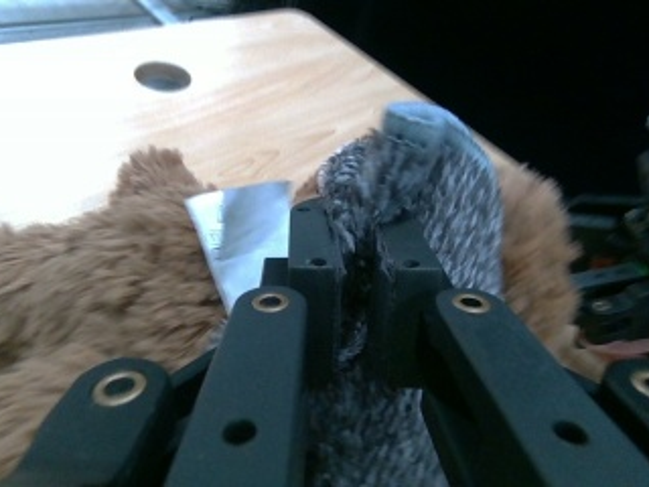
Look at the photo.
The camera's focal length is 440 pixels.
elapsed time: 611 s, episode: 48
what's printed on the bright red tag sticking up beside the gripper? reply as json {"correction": "the tag is white, not red", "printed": "some small print, too blurry to read"}
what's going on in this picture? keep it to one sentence a dark gripper is pinching a speckled grey fuzzy fabric item with a light blue end, with brown fluffy material and a white tag around it on a light wooden table.
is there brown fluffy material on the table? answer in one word yes
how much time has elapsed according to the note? 611 seconds
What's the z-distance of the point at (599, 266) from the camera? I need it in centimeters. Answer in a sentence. It's about 23.8 centimeters away.
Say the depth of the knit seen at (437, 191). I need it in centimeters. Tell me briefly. Roughly 10.8 centimeters.
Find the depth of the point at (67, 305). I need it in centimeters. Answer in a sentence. Its depth is about 15.5 centimeters.
